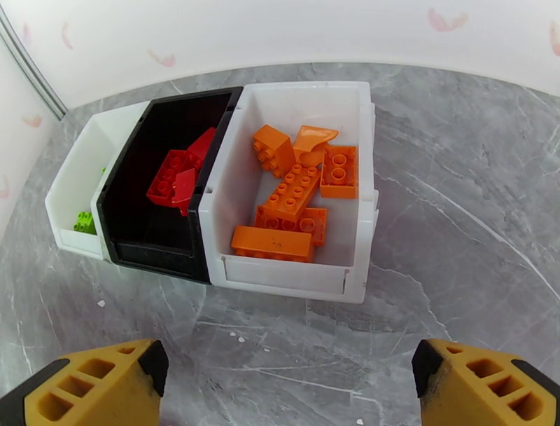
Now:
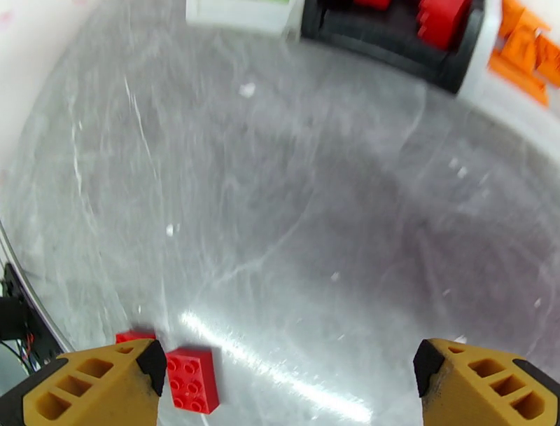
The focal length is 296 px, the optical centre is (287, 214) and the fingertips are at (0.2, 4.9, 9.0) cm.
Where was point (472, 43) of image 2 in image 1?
[200, 239]
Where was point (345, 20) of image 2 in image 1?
[128, 245]
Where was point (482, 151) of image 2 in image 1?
[258, 316]
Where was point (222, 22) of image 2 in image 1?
[74, 249]
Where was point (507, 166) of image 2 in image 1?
[287, 320]
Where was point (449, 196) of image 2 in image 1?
[233, 361]
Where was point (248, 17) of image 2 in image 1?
[84, 248]
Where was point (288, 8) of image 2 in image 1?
[98, 240]
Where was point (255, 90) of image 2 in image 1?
[105, 303]
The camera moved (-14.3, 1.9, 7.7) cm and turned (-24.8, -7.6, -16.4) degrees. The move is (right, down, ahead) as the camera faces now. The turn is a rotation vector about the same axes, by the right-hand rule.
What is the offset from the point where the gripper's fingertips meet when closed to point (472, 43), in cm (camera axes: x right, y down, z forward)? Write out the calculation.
In image 1: (200, 239)
Lens distortion: too large to triangulate
Estimated depth ~ 12.9 cm
Right of the camera ~ 11.5 cm
Down from the camera ~ -10.7 cm
From the fingertips = (right, down, depth) - fingertips = (11.5, -10.7, 12.9) - (0.2, 4.9, 9.0) = (11.3, -15.6, 3.9) cm
Between the fingers? no
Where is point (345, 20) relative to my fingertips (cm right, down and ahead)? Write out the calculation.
In image 1: (128, 245)
Lens distortion: too large to triangulate
Estimated depth ~ 16.6 cm
Right of the camera ~ 4.0 cm
Down from the camera ~ -13.3 cm
From the fingertips = (right, down, depth) - fingertips = (4.0, -13.3, 16.6) - (0.2, 4.9, 9.0) = (3.8, -18.2, 7.6) cm
Between the fingers? no
